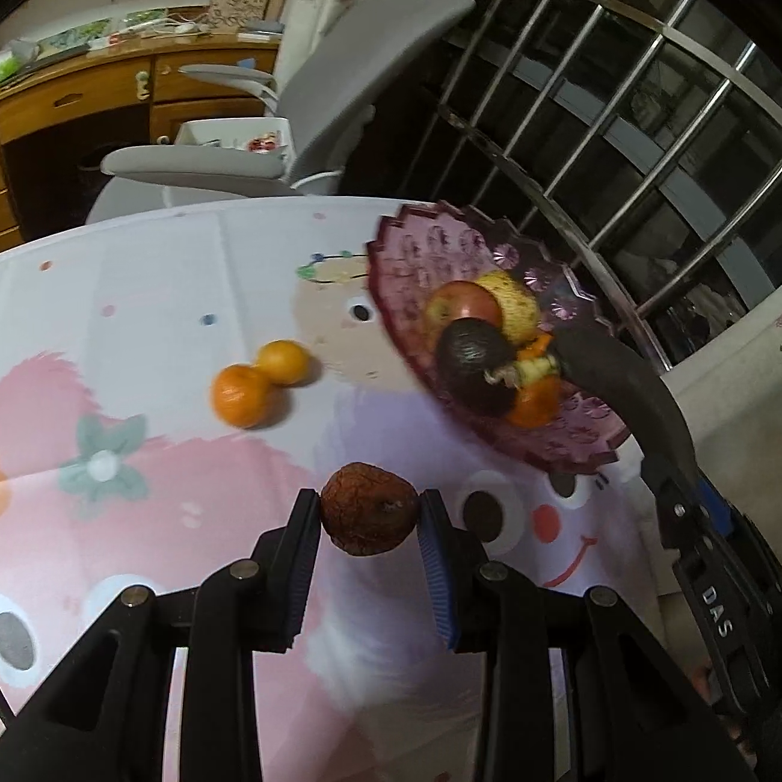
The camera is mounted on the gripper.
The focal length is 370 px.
the apple at x=456, y=299 z distance from camera (cm):
26.2
width (the wrinkled brown fruit) (cm):
3.0
